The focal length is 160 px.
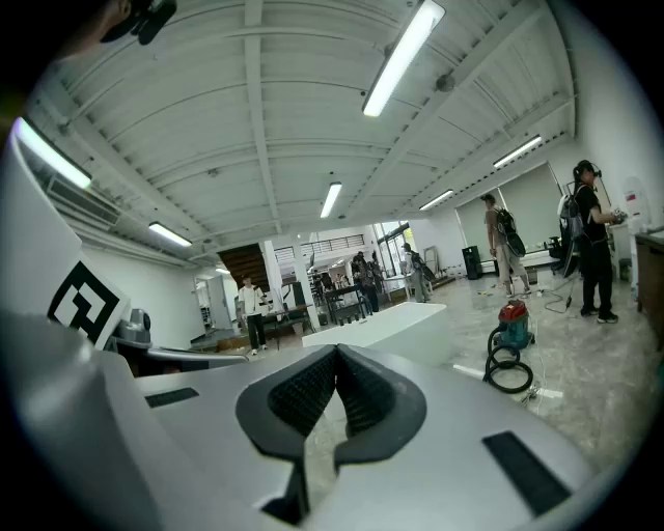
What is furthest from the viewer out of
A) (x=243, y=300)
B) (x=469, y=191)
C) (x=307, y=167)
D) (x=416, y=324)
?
(x=469, y=191)

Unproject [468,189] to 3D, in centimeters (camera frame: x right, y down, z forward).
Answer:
(437.3, -255.2, 396.8)

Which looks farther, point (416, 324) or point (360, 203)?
point (360, 203)

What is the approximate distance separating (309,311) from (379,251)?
2.958 meters

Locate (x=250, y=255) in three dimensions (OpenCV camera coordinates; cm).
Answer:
(-258.3, -32.4, 440.6)

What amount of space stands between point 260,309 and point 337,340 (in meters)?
2.664

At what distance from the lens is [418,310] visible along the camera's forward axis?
5.559 feet

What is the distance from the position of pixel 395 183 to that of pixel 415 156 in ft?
2.961

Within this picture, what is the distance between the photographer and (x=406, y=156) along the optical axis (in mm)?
2471

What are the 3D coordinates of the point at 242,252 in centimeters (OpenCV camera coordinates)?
(-285.5, -42.2, 436.8)

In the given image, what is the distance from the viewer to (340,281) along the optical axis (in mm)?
4867

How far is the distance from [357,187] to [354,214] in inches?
39.17

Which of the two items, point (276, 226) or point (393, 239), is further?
point (393, 239)

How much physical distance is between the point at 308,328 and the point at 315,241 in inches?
104.33

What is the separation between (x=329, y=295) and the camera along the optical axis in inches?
176.22

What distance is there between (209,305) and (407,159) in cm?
706.7

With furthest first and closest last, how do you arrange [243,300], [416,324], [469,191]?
[469,191], [243,300], [416,324]

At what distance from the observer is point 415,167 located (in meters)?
2.877

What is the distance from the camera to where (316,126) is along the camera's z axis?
160.4cm

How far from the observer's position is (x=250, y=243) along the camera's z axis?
159.13 inches

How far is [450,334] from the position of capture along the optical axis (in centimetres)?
143.6

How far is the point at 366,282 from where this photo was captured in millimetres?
4152

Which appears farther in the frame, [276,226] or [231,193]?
[276,226]
